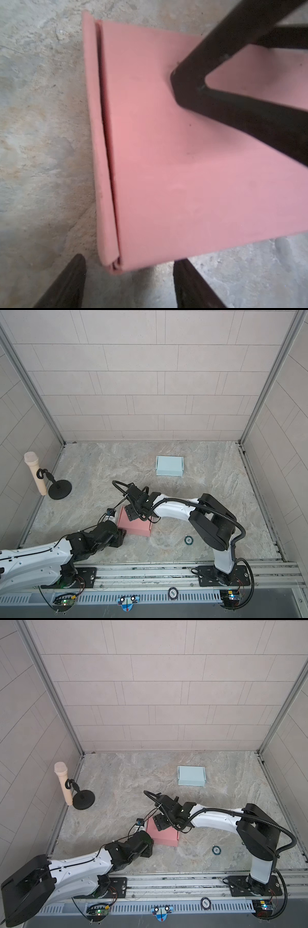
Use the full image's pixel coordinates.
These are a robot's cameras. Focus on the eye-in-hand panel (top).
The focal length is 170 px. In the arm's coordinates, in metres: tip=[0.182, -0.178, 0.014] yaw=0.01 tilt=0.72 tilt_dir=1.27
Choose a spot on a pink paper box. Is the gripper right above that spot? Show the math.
Pink paper box: pixel (171, 173)
Where the gripper would land: (122, 257)
Gap right in the image ≈ 0.012 m
Gap up in the image ≈ 0.042 m
Image right, in the arm's axes = (cos(yaw), sin(yaw)) = (cos(0.01), sin(0.01)) = (1.000, 0.010)
Image up, in the arm's axes = (-sin(yaw), cos(yaw)) = (-0.010, 1.000)
Move = gap right × image right + gap up × image up = 0.012 × (1.000, 0.010) + 0.042 × (-0.010, 1.000) = (0.012, 0.042) m
New position = tip + move = (0.182, -0.178) + (0.012, 0.042) = (0.194, -0.136) m
Length of the move = √(0.012² + 0.042²) = 0.044 m
Lined up (within 0.02 m)? 0.044 ≥ 0.02, so no
